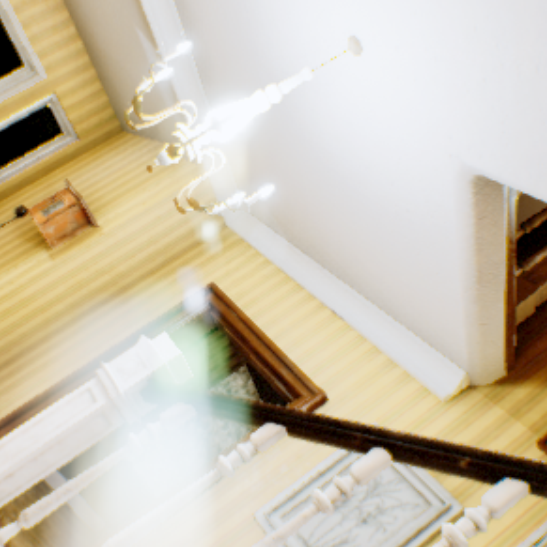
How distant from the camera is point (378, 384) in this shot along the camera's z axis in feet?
14.4

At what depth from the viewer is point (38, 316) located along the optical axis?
538 centimetres

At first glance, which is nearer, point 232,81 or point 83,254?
point 232,81

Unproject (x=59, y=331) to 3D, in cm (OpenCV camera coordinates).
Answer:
(-208, 56, 558)

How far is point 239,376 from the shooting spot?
7501 millimetres

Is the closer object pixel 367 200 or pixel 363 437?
pixel 363 437

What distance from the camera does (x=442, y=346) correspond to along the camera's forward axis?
13.8ft

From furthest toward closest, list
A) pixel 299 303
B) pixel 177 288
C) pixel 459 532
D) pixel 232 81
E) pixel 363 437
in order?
1. pixel 177 288
2. pixel 299 303
3. pixel 232 81
4. pixel 363 437
5. pixel 459 532

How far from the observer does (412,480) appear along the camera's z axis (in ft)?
12.5

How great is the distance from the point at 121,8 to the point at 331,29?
2833mm

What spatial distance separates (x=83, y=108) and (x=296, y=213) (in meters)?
3.00

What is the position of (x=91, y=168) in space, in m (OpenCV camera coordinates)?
(-2.02, -1.16, 6.37)

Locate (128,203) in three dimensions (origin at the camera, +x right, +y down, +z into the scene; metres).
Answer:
(-1.42, -0.67, 5.65)

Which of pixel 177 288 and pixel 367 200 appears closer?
pixel 367 200

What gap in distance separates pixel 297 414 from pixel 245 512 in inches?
75.0

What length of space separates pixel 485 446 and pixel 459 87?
7.43ft

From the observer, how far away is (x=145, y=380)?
258cm

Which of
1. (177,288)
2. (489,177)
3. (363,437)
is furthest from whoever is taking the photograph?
(177,288)

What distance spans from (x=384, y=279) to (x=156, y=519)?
263cm

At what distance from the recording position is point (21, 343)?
541 centimetres

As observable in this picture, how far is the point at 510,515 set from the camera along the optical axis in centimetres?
358

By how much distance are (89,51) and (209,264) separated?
263 centimetres

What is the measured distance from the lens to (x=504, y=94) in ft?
8.28
